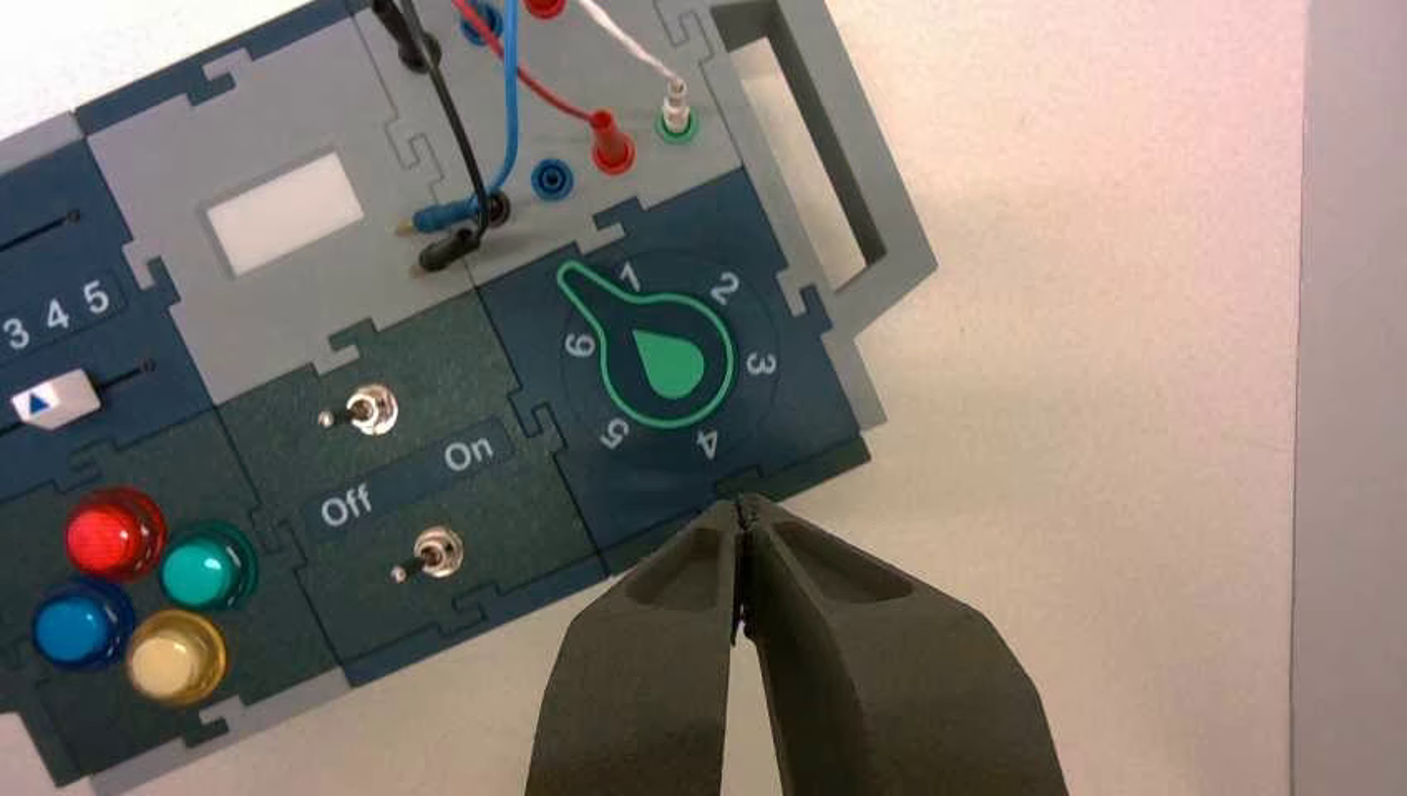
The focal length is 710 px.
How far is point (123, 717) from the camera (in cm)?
24.3
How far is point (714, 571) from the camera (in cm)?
9.9
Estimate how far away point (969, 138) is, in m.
0.317
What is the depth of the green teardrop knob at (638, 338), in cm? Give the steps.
Physical span ≈ 3.8 cm
Opposite edges: (597, 357), (710, 307)
Span in pixels = √((710 - 597)² + (357 - 307)²) = 124 px
Depth = focal length × physical span / span in pixels = 710 × 3.8 / 124 = 21.8 cm
